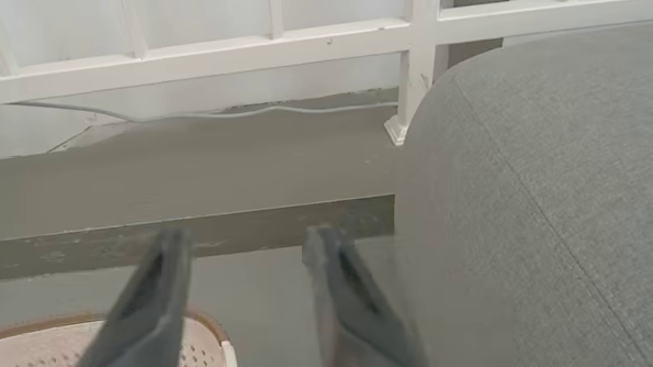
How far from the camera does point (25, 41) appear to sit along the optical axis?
89.6 cm

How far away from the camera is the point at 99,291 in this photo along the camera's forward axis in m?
0.705

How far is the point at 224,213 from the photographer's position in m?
0.729

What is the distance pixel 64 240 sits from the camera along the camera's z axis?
705 millimetres

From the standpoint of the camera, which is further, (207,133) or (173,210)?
(207,133)

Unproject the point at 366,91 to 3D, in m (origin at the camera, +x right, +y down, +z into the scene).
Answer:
(0.073, -0.168, 1.012)

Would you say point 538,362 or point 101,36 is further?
point 101,36

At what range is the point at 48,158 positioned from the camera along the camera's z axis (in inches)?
34.22

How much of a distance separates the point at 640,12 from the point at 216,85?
66.4 centimetres

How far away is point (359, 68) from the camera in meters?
1.042

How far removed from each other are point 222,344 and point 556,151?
0.299 metres

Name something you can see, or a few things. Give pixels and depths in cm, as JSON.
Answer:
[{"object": "basket", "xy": [13, 366], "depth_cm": 49.0}]

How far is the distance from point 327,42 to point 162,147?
33.1 cm

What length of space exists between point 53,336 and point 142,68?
39.1cm

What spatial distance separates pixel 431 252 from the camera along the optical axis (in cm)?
45.9

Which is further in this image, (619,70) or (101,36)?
(101,36)

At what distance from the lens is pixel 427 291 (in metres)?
0.474

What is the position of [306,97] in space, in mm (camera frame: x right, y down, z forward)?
(-36, -170, 1063)
